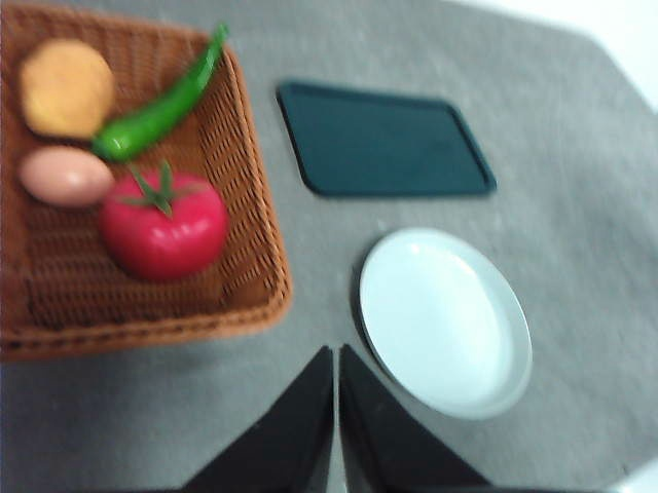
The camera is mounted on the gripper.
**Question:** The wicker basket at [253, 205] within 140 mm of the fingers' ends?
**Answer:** nope

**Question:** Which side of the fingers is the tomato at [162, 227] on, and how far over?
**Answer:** left: 111 mm

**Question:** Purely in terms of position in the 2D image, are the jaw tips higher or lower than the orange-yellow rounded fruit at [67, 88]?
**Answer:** lower

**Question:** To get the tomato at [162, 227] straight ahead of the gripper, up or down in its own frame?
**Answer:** down

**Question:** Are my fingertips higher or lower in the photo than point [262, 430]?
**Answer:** higher

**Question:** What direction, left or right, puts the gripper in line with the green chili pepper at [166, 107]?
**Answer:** left

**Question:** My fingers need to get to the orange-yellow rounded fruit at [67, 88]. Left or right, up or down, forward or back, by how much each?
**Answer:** left: 194 mm, then up: 60 mm, then forward: 250 mm

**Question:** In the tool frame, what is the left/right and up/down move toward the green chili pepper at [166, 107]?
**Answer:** left: 144 mm, then up: 43 mm

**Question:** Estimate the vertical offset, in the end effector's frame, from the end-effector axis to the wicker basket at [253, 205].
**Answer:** down: 25 mm

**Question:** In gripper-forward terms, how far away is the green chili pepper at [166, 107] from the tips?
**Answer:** ~305 mm

